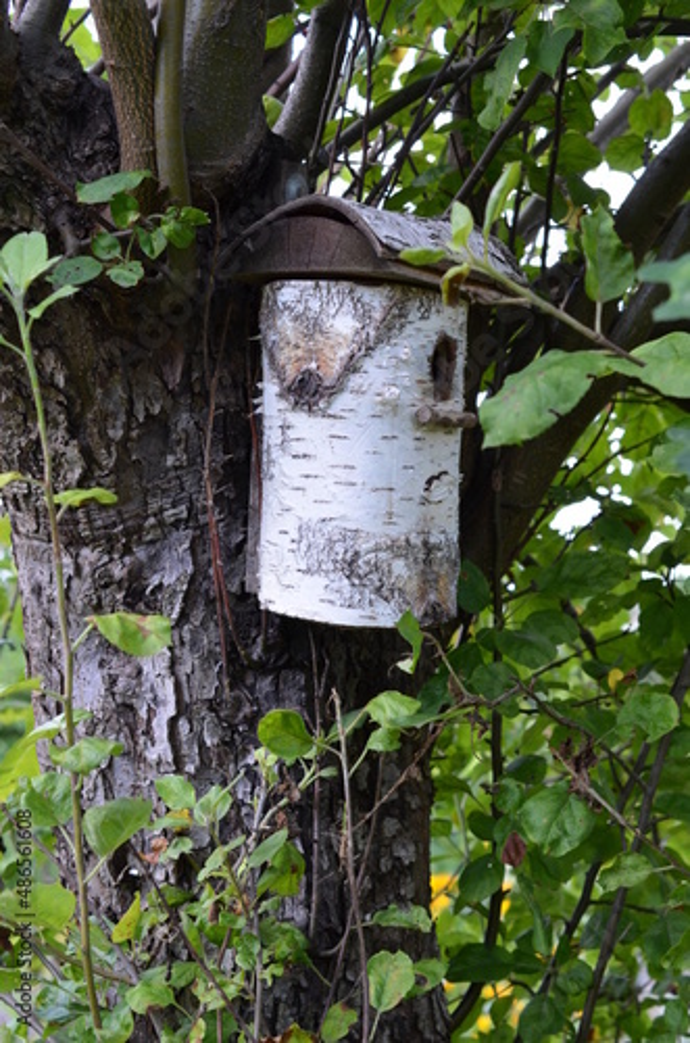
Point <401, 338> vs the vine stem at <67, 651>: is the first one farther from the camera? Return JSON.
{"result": true}
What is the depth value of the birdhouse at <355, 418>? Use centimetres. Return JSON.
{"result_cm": 127.8}
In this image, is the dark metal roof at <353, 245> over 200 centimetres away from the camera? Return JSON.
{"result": false}
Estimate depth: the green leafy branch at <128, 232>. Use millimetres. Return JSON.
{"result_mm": 1220}
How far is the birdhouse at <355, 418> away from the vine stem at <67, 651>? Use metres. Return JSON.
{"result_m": 0.311}
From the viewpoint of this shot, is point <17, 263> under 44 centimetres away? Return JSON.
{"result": false}
